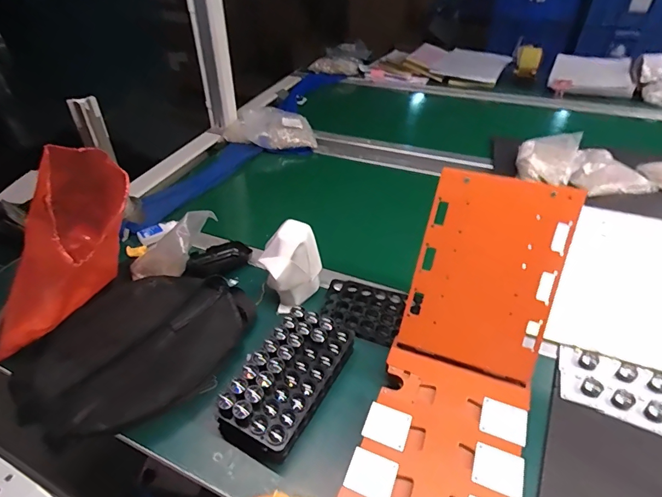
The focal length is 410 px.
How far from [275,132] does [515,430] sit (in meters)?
0.842

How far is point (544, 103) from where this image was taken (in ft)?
4.439

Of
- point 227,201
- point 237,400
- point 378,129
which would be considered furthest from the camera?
point 378,129

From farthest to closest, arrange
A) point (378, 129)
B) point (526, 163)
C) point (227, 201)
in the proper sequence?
point (378, 129)
point (227, 201)
point (526, 163)

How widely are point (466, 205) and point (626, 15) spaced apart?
2.278 metres

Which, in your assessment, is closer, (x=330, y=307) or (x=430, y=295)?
(x=430, y=295)

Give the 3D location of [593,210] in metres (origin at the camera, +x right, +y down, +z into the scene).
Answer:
(0.488, -0.070, 0.832)

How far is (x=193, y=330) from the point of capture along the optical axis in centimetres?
56.6

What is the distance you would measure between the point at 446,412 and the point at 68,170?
0.582 meters

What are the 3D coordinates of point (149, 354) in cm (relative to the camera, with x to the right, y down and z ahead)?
(-24.6, 14.3, 53.1)

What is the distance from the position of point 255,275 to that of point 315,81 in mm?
1006

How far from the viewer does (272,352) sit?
528mm

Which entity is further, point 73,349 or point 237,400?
point 73,349

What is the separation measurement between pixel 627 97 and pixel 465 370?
1.163 m

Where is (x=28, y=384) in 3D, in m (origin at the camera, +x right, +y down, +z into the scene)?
(-0.405, 0.181, 0.509)

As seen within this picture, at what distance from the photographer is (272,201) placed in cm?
119.4

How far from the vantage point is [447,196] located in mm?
541

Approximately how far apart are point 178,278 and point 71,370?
0.674 ft

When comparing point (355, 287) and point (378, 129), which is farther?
point (378, 129)

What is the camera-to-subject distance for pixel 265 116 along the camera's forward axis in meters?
1.096

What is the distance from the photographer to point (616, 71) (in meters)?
1.373

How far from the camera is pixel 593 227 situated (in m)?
0.799

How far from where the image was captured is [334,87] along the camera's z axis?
4.975ft
